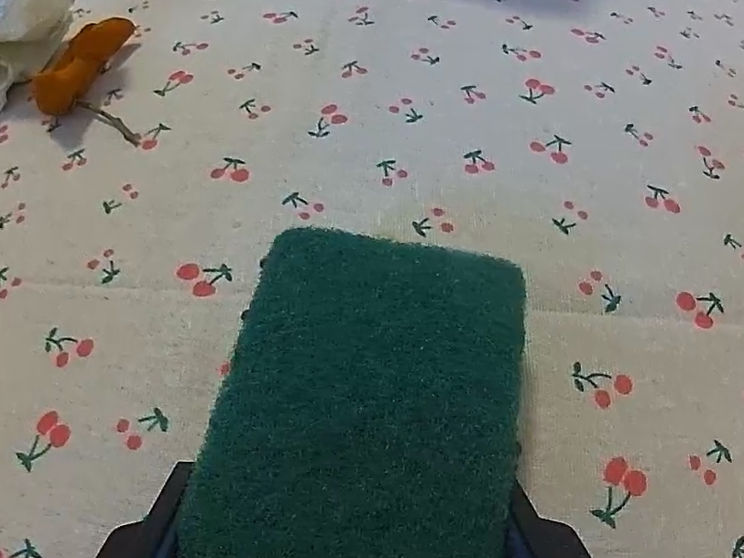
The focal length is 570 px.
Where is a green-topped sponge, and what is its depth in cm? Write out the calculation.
Pixel: (352, 476)
Edges: (211, 418), (515, 466)
Apparent size = √((515 − 211)² + (466 − 418)²) = 308 px
Real size ≈ 5.8 cm
Distance from the camera = focal length × real size / apparent size = 570 × 5.8 / 308 = 10.7 cm
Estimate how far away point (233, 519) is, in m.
0.10
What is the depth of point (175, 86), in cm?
21.6
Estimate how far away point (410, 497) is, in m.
0.10
